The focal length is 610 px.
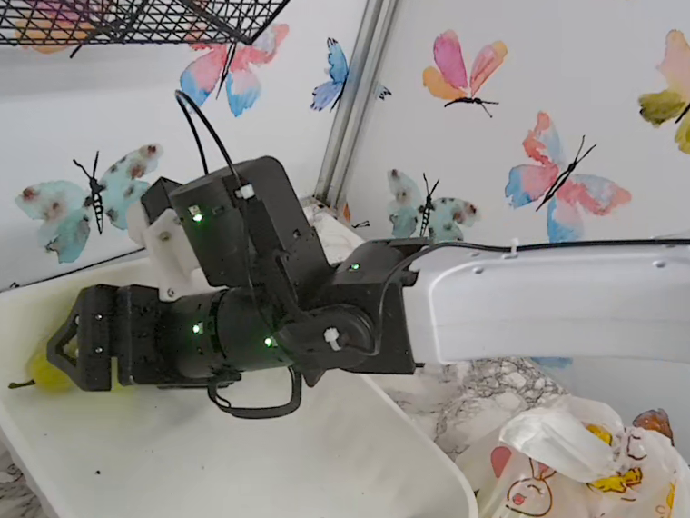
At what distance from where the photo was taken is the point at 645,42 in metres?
0.666

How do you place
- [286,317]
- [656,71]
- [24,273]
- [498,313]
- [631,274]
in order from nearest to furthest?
1. [631,274]
2. [498,313]
3. [286,317]
4. [24,273]
5. [656,71]

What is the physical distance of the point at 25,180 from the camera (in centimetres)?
56.5

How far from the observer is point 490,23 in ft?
2.502

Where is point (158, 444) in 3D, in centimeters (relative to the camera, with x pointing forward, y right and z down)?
(49.1, -14.6, 14.1)

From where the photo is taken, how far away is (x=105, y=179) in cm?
63.1

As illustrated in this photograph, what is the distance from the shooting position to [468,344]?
12.31 inches

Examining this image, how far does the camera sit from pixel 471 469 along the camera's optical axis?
0.495 meters

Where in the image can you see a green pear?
(42,374)

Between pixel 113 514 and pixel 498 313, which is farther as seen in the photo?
pixel 113 514

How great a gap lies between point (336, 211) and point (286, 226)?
0.613 metres

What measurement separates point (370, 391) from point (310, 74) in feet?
1.429

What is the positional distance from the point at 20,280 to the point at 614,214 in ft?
2.132

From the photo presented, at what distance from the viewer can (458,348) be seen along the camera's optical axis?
31.5 centimetres

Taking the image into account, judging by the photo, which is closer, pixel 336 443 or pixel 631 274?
pixel 631 274

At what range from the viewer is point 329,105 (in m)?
0.865

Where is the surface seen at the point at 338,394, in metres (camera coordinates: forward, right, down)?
(0.535, -0.004, 0.115)

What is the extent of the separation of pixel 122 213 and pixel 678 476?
0.570m
